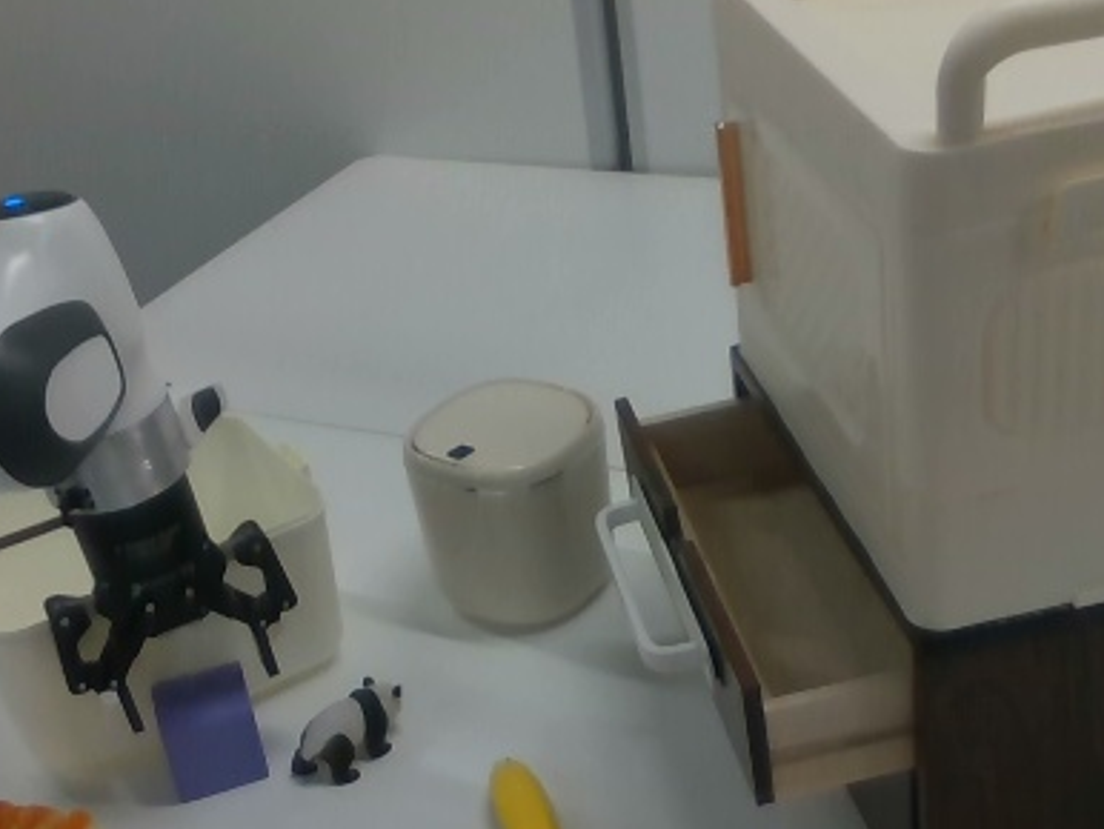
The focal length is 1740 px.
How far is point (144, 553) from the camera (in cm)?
103.7
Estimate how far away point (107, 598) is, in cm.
106.8
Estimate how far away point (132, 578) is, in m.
1.04
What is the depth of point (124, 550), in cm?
103.4
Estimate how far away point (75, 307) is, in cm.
93.5
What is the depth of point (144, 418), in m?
1.00
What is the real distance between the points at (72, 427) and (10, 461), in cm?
3.9
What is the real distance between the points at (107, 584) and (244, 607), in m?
0.09
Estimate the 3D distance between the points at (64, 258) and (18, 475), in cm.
12.6
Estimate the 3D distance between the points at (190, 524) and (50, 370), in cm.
18.4
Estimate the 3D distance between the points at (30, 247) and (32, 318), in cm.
4.5
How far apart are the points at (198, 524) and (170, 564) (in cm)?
3.3
